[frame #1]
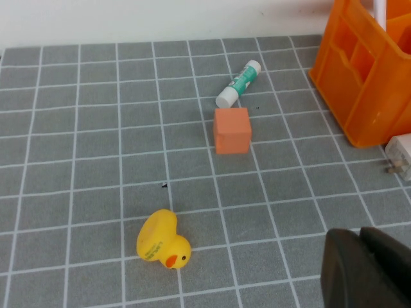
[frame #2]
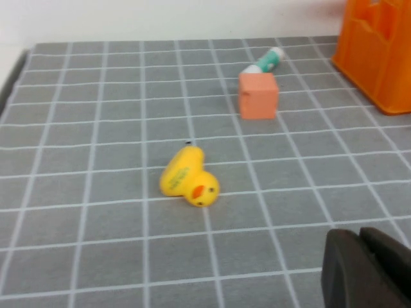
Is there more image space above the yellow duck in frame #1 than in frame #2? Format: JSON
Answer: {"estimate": "yes"}
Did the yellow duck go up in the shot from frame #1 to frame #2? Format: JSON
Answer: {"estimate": "yes"}
